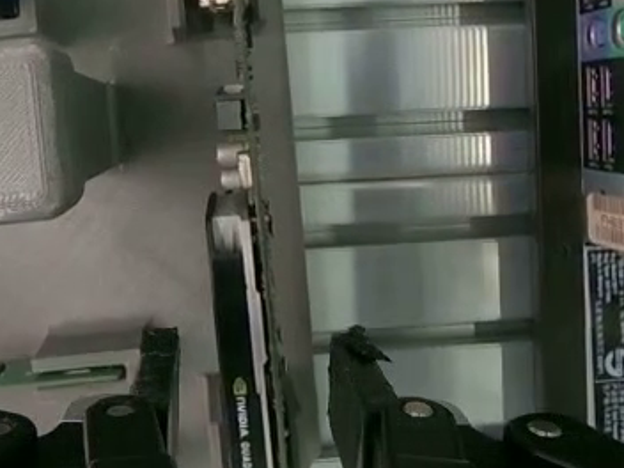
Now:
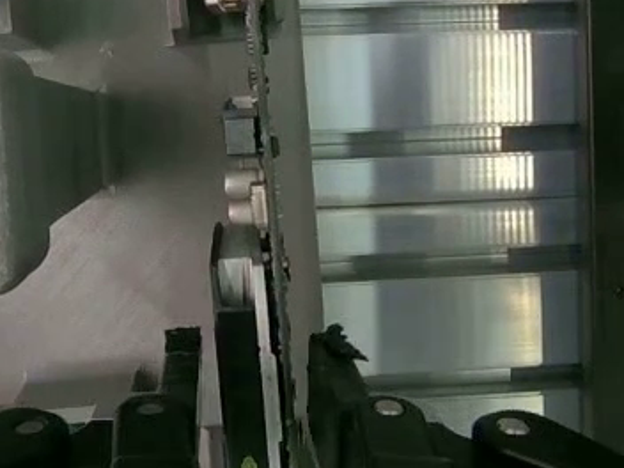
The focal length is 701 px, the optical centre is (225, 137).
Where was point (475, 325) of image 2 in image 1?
[441, 284]
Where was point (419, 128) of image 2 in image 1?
[390, 112]
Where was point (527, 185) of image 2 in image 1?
[485, 161]
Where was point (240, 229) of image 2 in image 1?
[230, 194]
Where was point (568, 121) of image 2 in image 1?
[519, 105]
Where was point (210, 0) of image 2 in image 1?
[203, 4]
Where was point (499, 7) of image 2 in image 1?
[459, 6]
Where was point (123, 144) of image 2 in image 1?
[130, 128]
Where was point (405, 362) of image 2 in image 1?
[379, 317]
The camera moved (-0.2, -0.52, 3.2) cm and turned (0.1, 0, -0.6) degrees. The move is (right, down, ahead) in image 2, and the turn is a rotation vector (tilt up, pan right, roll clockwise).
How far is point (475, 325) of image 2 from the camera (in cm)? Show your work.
Same point in image 1: (441, 284)
Lens distortion: small
With the camera's turn undone = (441, 284) rotated by (-0.1, 0, 0.6) degrees = (440, 288)
Shift in y = 288 - 325 = -37 px
Pixels from centre = 288 - 137 = 151 px
Depth = (focal length * move down - pixels from centre * move ahead) / shift = (701 * (-0.52) - 151 * 3.2) / (-37) = (-364.52 - 483.2) / (-37) = -847.72 / (-37) = 22.9 cm
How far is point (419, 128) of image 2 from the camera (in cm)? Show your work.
Same point in image 1: (390, 112)
Lens distortion: small
With the camera's turn undone = (390, 112) rotated by (-0.1, 0, 0.6) degrees = (390, 115)
Shift in x = 390 - 419 = -29 px
Pixels from centre = 390 - 225 = 165 px
Depth = (focal length * move right - pixels from centre * move ahead) / shift = (701 * (-0.2) - 165 * 3.2) / (-29) = (-140.2 - 528) / (-29) = -668.2 / (-29) = 23.0 cm
